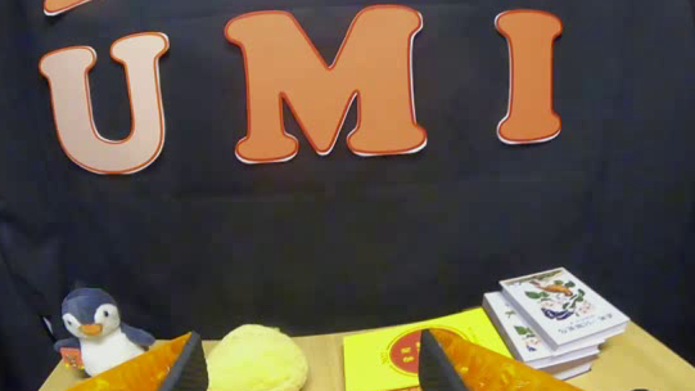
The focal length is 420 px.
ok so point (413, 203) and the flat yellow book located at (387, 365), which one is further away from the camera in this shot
point (413, 203)
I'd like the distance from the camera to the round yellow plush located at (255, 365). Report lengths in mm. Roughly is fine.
548
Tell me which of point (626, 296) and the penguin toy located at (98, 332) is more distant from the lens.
point (626, 296)
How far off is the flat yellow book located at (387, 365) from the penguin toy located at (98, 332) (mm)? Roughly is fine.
458
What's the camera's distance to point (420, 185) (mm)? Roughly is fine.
797
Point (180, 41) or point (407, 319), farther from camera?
point (407, 319)
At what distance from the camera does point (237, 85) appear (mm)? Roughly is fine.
703
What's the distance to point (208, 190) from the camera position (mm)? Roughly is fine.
771
